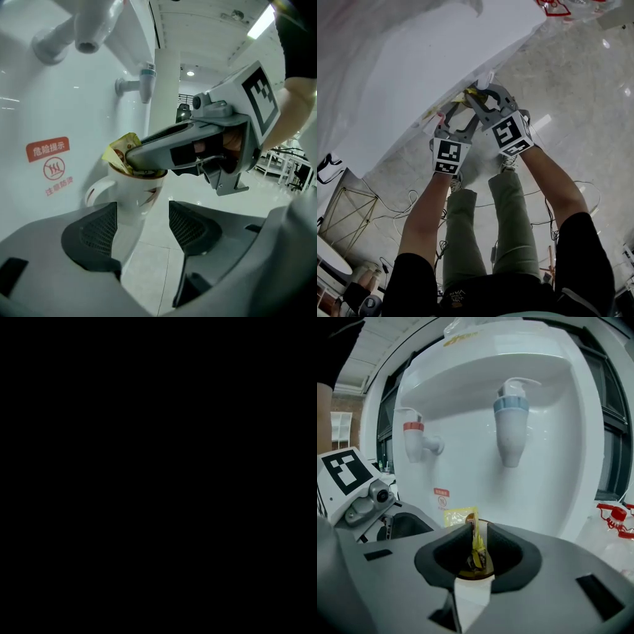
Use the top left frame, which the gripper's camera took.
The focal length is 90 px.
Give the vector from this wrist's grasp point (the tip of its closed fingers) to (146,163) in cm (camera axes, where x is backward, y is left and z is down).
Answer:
(-0.6, 0.5, -4.6)

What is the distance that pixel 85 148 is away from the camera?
0.262 feet

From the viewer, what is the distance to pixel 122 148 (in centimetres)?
11.7

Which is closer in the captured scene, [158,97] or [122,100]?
[122,100]

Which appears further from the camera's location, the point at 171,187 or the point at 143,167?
the point at 171,187

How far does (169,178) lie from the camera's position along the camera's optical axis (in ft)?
4.466

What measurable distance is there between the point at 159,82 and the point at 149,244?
68.39 inches

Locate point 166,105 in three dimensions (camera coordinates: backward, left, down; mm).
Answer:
(-1193, -122, -725)

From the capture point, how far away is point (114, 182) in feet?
0.290

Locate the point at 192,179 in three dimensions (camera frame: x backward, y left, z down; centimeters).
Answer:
(-147.2, -55.5, 33.0)

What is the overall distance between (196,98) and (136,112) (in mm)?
126

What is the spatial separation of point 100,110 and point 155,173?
0.103 m

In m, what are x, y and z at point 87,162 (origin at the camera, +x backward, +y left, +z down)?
(-0.086, 0.079, 0.005)

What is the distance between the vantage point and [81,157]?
0.254 feet

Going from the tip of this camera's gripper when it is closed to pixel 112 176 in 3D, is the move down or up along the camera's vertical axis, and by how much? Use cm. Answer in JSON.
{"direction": "up", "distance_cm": 3.3}

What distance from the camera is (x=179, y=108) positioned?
9.498 ft

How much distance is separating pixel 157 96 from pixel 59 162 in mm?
1419

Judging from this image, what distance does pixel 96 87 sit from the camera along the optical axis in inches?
2.90

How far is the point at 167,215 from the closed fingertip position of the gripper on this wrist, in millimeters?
768

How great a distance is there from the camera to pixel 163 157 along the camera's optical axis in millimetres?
111

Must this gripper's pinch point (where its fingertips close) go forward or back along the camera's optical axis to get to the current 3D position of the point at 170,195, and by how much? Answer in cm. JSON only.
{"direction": "forward", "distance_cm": 90.0}

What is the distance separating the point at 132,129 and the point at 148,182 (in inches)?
5.59

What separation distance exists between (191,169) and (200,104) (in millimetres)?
106

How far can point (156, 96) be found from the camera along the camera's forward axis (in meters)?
1.172

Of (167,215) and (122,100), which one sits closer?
(122,100)

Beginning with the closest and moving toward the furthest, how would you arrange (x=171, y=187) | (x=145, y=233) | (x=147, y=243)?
(x=147, y=243), (x=145, y=233), (x=171, y=187)

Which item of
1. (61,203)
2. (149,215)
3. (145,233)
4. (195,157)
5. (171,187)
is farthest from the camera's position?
(171,187)
